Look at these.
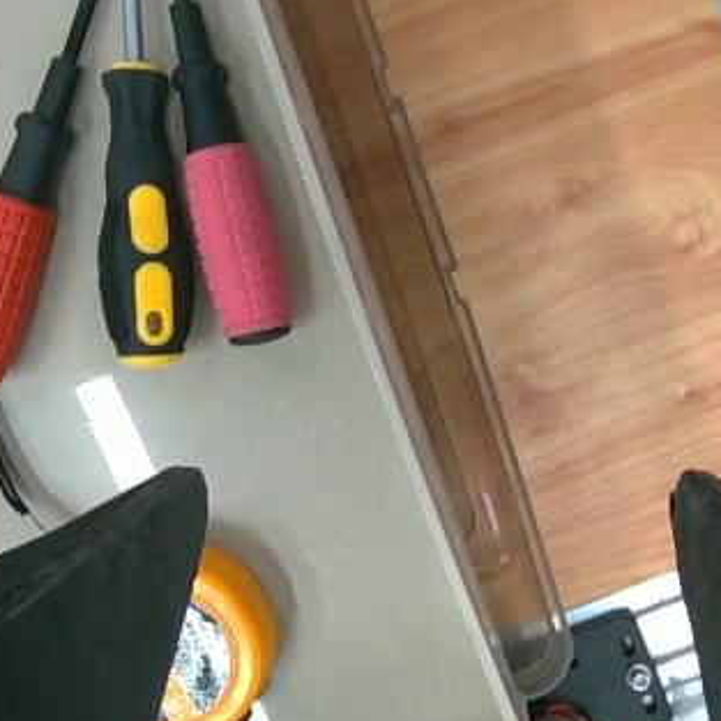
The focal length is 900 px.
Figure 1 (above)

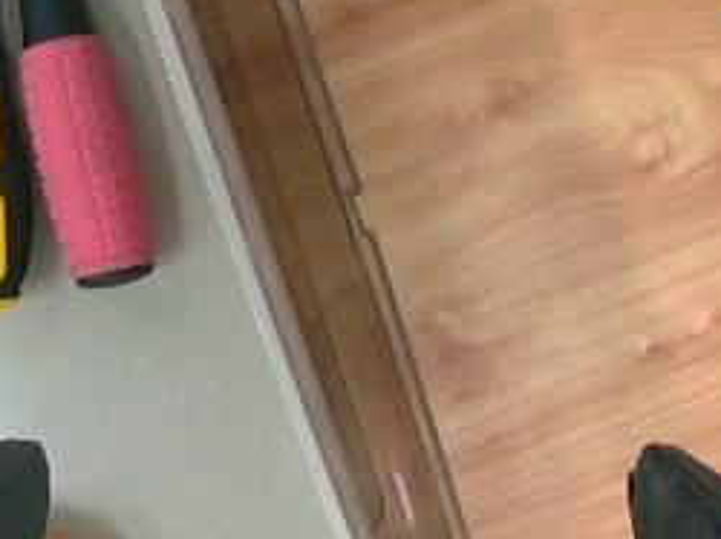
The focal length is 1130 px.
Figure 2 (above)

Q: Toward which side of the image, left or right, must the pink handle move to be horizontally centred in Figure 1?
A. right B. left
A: A.
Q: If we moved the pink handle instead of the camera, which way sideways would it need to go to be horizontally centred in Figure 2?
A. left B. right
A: B.
